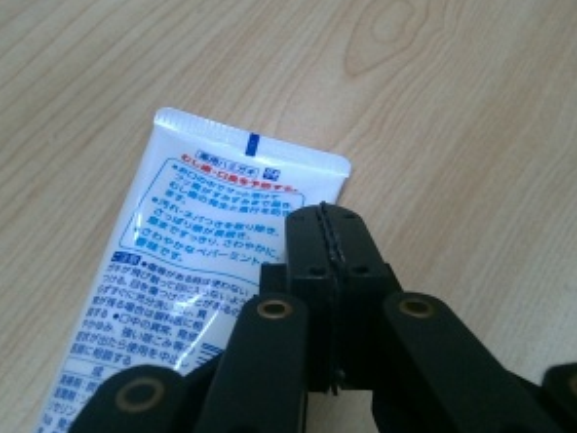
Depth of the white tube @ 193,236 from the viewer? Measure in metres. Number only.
0.123
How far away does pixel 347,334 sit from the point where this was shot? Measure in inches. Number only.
3.1
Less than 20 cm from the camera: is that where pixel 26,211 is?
yep
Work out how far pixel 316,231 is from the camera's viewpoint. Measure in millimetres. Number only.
93
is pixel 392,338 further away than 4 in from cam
nope
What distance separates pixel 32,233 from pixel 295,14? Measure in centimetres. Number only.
11.7
